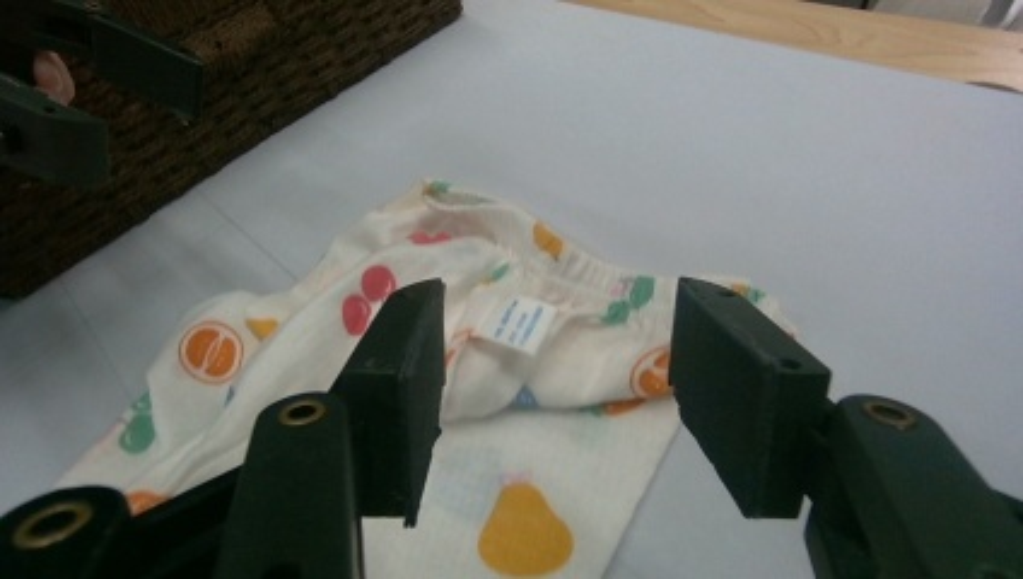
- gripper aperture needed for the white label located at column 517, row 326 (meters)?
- 0.022 meters.
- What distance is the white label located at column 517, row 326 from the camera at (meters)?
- 0.191 meters.
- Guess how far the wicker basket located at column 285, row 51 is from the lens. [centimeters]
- 34.4 centimeters.
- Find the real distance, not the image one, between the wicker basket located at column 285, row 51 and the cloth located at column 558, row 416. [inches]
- 11.9 inches.
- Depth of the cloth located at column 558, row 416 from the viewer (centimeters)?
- 20.1 centimeters.
